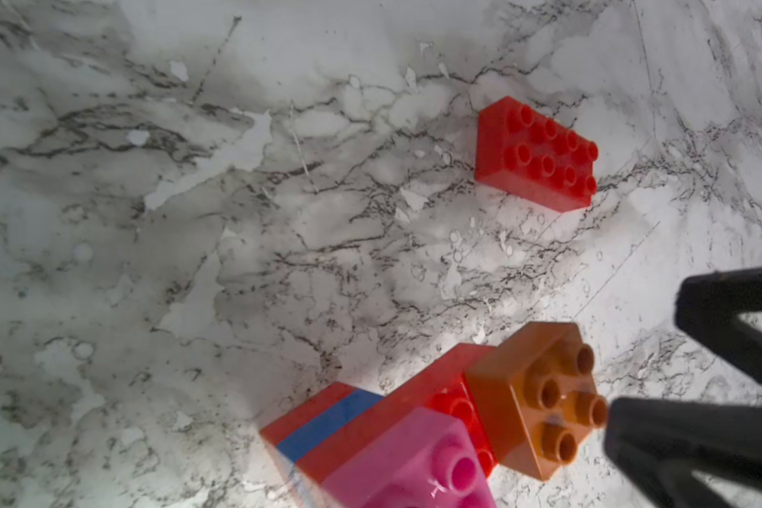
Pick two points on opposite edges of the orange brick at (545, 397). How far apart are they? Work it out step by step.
Physical size ~ 3.5 cm
Edges: (482, 422), (593, 380)
Size in pixels = sqrt((593 - 482)**2 + (422 - 380)**2) = 119 px
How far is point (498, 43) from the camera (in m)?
0.204
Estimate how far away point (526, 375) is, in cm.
11.7
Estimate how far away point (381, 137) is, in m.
0.169
